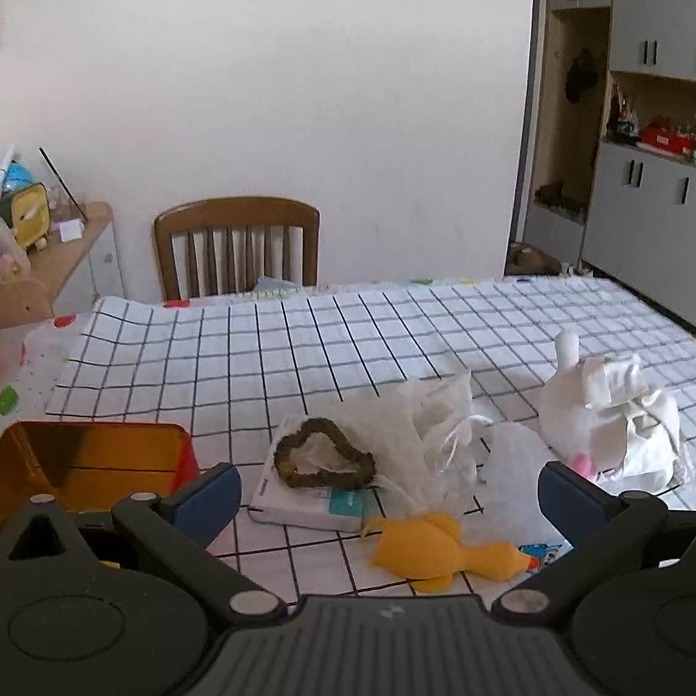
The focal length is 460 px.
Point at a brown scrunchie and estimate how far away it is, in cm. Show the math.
Location: (352, 480)
Opposite edges: (275, 451), (372, 455)
Size in the image = √((372 − 275)² + (455 − 451)²) = 97 px
Actual size ≈ 7.8 cm
Distance from the camera = focal length × actual size / size in the image = 460 × 7.8 / 97 = 37.0 cm
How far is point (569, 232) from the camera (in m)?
2.902
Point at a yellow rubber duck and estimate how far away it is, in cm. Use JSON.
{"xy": [424, 550], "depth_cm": 30.1}
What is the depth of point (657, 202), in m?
2.156
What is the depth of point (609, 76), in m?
2.224
